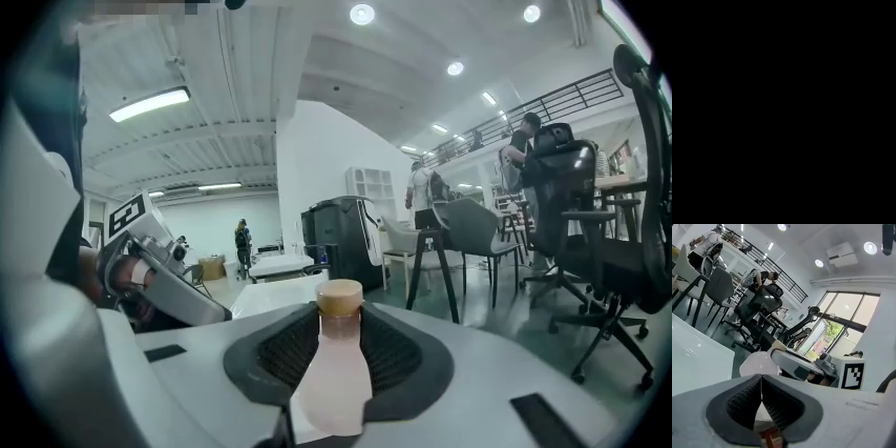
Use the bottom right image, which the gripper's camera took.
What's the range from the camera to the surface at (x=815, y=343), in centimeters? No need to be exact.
Estimated at 523cm.
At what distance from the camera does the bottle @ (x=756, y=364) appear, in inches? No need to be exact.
About 7in.
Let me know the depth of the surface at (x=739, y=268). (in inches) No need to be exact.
182in from the camera.
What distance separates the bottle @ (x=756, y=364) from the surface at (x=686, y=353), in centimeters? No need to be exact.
Best guess: 20cm.
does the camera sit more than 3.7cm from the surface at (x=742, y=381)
Yes
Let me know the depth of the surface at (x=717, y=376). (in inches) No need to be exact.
Roughly 8in.
